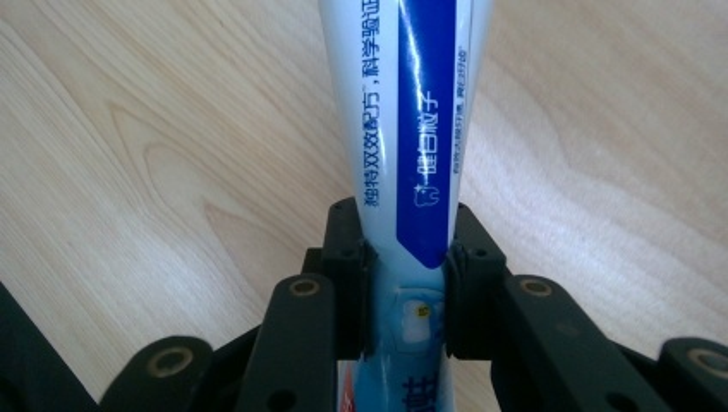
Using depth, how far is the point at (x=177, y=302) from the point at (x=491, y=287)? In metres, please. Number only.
0.149
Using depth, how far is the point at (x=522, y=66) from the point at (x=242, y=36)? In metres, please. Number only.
0.128
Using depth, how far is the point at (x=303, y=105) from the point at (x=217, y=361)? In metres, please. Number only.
0.131
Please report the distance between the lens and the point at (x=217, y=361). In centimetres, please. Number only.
6.1
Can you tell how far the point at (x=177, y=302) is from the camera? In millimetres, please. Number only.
171
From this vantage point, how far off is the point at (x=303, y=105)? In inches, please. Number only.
6.7
